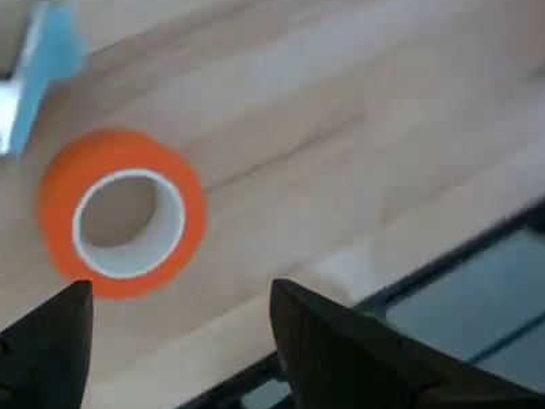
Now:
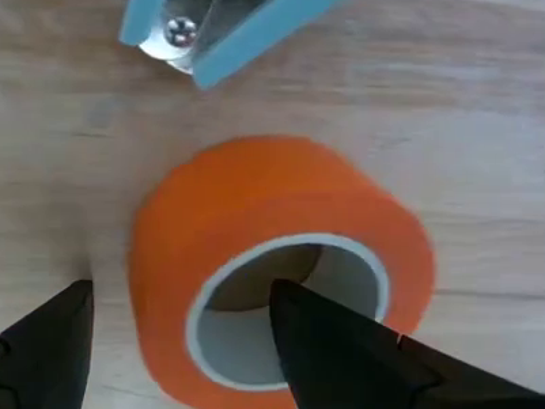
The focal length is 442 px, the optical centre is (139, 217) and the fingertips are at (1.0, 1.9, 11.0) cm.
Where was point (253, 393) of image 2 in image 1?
[149, 272]
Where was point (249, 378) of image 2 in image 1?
[140, 266]
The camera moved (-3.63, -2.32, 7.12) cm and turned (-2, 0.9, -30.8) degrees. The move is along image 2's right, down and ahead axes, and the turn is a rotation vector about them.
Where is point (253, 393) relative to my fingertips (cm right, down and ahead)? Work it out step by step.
Match in image 1: (149, 272)
Lens distortion: small
With the camera's turn undone = (149, 272) rotated by (2, -0.9, 30.8) degrees = (117, 253)
Disparity in y = 253 - 393 = -140 px
Pixels from centre = 253 - 217 = 36 px
Depth = (focal length * move down - pixels from centre * move ahead) / disparity = (442 * (-2.32) - 36 * 7.12) / (-140) = (-1025.44 - 256.32) / (-140) = -1281.76 / (-140) = 9.2 cm
Right of the camera = (x - centre x) * depth / focal length = (253 - 139) * 9.2 / 442 = 2.4 cm
Down from the camera = (y - centre y) * depth / focal length = (393 - 217) * 9.2 / 442 = 3.7 cm
Offset = (right, down, depth) - fingertips = (2.4, 3.7, 9.2) - (1.0, 1.9, 11.0) = (1.4, 1.8, -1.8) cm
Is that point where the fingertips would close? maybe
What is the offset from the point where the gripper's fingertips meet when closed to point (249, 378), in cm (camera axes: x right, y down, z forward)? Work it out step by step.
Match in image 1: (140, 266)
Lens distortion: small
With the camera's turn undone = (140, 266) rotated by (2, -0.9, 30.8) degrees = (112, 243)
Disparity in x = 112 - 249 = -137 px
Pixels from centre = 112 - 139 = -27 px
Depth = (focal length * move right - pixels from centre * move ahead) / disparity = (442 * (-3.63) - (-27) * 7.12) / (-137) = (-1604.46 - (-192.24)) / (-137) = -1412.22 / (-137) = 10.3 cm
Right of the camera = (x - centre x) * depth / focal length = (249 - 139) * 10.3 / 442 = 2.6 cm
Down from the camera = (y - centre y) * depth / focal length = (378 - 217) * 10.3 / 442 = 3.8 cm
Offset = (right, down, depth) - fingertips = (2.6, 3.8, 10.3) - (1.0, 1.9, 11.0) = (1.6, 1.9, -0.7) cm
Is that point where the fingertips would close? maybe
